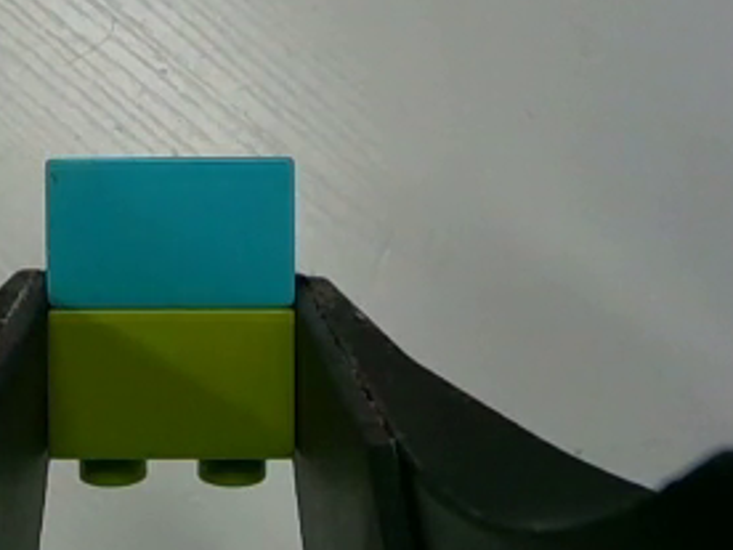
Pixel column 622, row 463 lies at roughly 28.6 centimeters from the camera.
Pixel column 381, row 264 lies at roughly 28.5 centimeters from the camera.
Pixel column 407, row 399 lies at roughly 10.0 centimeters from the camera.
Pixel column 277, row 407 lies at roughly 13.4 centimeters from the camera.
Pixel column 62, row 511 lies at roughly 26.0 centimeters from the camera.
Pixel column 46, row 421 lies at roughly 13.4 centimeters from the camera.
